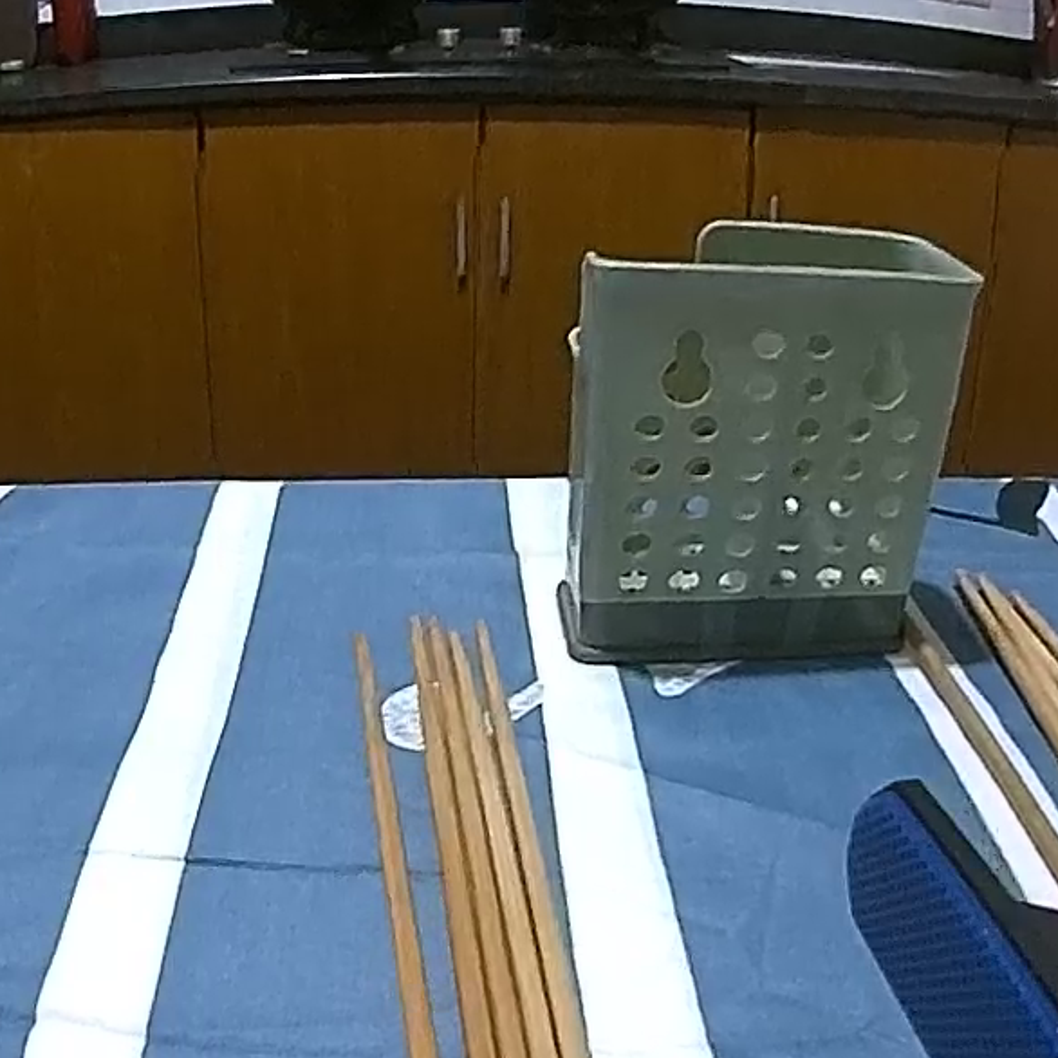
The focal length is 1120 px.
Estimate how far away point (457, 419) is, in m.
1.60
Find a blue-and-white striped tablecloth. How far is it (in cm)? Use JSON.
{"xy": [69, 715], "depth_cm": 35.5}
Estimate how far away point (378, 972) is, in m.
0.26
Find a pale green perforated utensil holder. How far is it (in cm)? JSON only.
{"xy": [761, 452], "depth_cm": 34.9}
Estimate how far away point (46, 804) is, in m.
0.31
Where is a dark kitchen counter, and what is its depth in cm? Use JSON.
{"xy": [573, 76], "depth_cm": 140.0}
